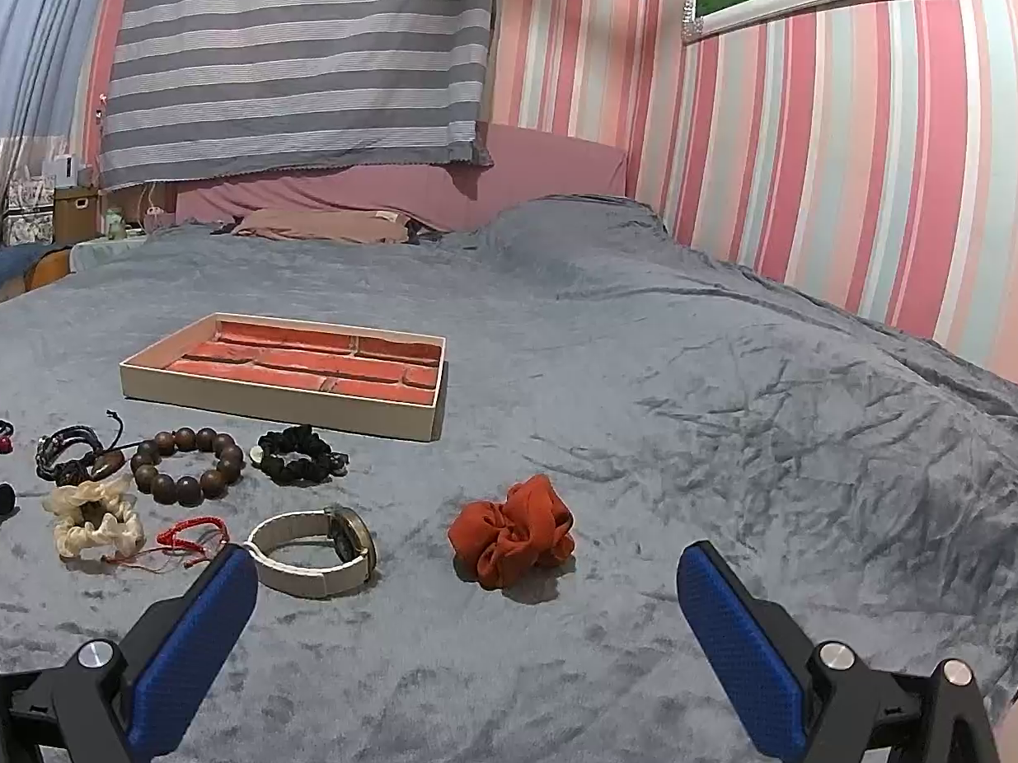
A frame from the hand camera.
range to the rust-orange fabric scrunchie: 29.7 centimetres.
the rust-orange fabric scrunchie grip opening: 5.1 centimetres.
the grey plush bedspread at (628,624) observed depth: 27.2 centimetres.
the grey plush bedspread ↔ the rust-orange fabric scrunchie at (513,529) distance: 9.2 centimetres.
